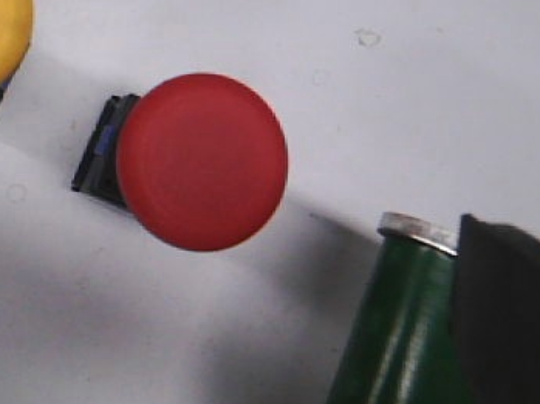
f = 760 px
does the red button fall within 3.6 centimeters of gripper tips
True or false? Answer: False.
